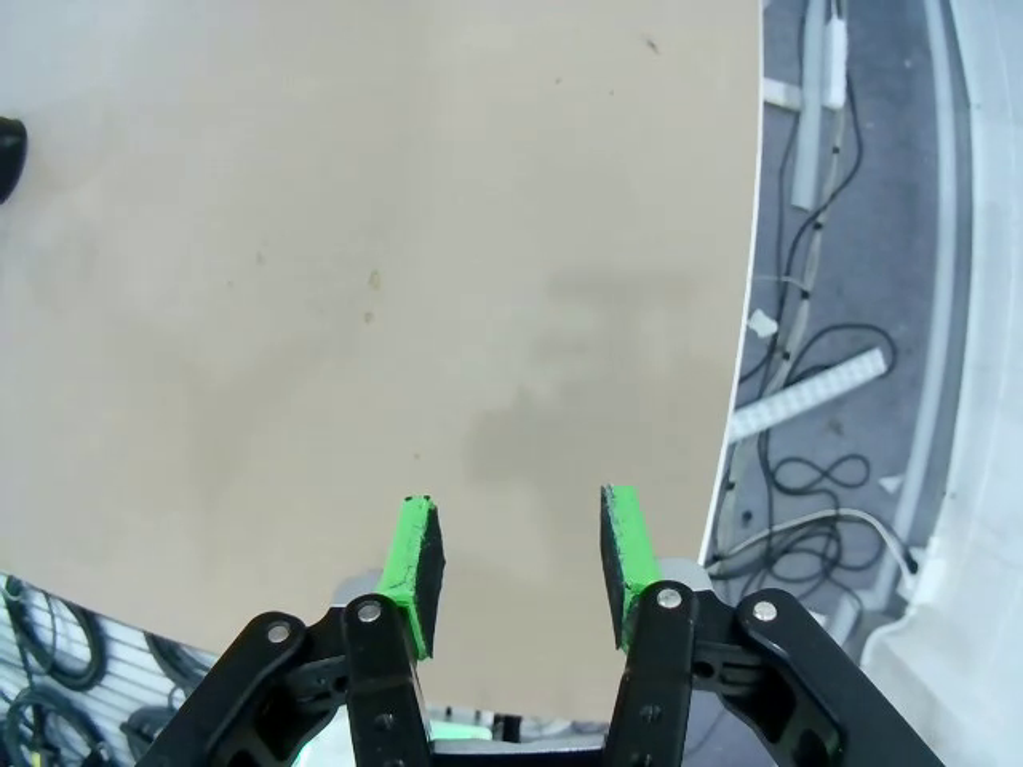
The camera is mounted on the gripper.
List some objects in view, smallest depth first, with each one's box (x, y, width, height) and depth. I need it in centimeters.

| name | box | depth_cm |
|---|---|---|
| black cable | [120, 706, 54, 55] | 55.7 |
| white power strip | [822, 16, 27, 94] | 105.9 |
| black cable | [758, 77, 107, 319] | 113.9 |
| white power strip | [729, 347, 158, 96] | 120.7 |
| black cable | [715, 323, 201, 276] | 123.7 |

